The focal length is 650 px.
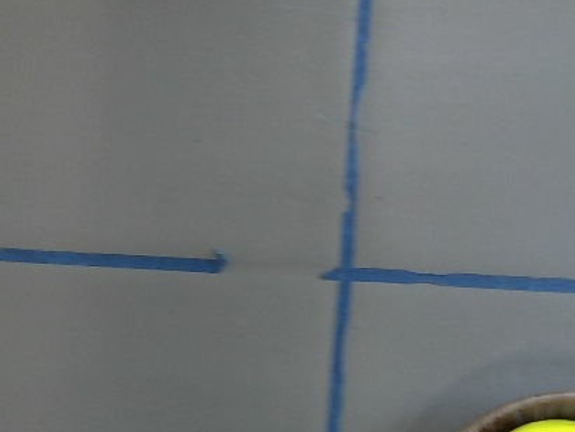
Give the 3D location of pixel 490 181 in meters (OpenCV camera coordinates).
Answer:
(0.148, -0.025, 0.473)

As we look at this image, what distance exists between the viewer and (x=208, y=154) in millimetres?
488

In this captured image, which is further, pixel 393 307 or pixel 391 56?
pixel 391 56

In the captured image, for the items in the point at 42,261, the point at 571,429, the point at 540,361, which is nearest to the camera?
the point at 571,429

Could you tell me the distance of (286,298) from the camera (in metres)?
0.465

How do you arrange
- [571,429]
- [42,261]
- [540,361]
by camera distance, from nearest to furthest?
[571,429] < [540,361] < [42,261]

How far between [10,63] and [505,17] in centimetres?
38.2

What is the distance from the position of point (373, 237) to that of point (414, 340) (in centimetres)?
7.8

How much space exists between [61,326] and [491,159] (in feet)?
1.104

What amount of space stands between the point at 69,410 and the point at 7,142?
20.6 centimetres

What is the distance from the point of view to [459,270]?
0.462 metres

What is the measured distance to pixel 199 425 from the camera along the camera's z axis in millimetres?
451

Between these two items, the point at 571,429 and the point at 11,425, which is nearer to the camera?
the point at 571,429

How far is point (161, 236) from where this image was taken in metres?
0.478

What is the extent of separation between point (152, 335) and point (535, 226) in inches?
11.27

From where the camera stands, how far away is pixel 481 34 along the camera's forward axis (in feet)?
1.620

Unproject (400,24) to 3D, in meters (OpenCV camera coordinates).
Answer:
(0.086, -0.146, 0.499)

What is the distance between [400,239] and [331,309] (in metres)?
0.071

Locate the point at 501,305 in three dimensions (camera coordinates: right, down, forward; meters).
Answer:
(0.151, 0.063, 0.456)

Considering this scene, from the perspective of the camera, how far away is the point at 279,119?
1.607 ft

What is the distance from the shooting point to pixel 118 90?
50.1cm

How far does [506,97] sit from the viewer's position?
48.3cm

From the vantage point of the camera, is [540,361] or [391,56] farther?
[391,56]
